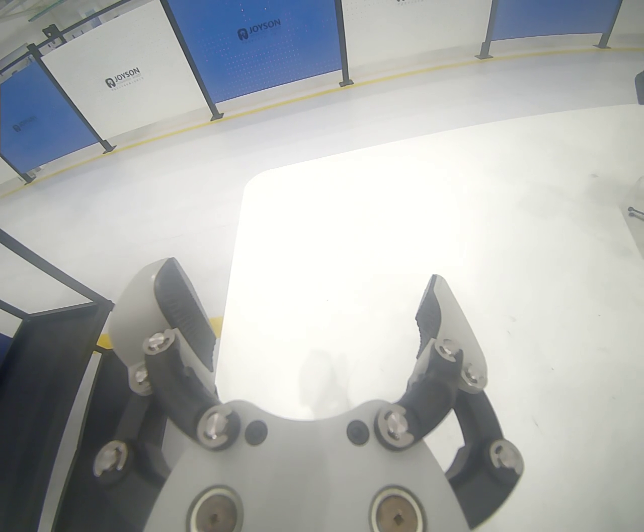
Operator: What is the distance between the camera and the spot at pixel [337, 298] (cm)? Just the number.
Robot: 28
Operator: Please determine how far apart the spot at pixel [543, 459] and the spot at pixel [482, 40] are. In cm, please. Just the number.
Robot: 353
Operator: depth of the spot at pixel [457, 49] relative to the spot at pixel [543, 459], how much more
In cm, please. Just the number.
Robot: 214
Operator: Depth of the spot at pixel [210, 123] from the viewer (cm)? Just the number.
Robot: 262
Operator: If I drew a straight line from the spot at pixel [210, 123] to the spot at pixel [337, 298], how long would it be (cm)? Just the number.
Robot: 309
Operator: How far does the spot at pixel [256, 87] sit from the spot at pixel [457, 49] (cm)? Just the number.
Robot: 212
